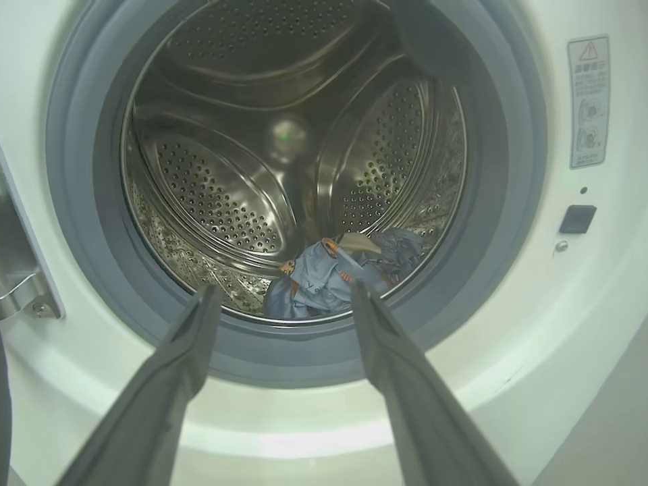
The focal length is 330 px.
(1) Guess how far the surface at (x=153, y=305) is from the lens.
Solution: 9.6 in
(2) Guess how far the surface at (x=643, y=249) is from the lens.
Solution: 9.5 in
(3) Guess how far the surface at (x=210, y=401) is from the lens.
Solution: 11.4 in
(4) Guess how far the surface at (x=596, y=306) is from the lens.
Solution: 10.4 in
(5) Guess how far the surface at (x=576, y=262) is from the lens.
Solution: 10.2 in
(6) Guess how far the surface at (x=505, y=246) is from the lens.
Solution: 9.6 in
